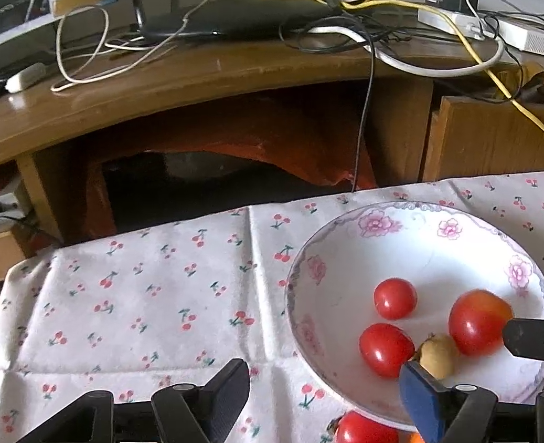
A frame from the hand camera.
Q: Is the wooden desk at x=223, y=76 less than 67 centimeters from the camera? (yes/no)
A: Yes.
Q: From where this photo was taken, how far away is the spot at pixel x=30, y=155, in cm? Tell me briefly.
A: 32.8 centimeters or so.
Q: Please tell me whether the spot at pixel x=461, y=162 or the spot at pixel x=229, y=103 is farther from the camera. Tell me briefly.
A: The spot at pixel x=229, y=103, it's more distant.
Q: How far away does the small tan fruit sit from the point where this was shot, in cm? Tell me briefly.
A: It's about 20.1 centimeters away.
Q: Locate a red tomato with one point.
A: x=366, y=432
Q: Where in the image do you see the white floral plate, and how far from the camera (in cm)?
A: x=433, y=234, 28.9 centimeters
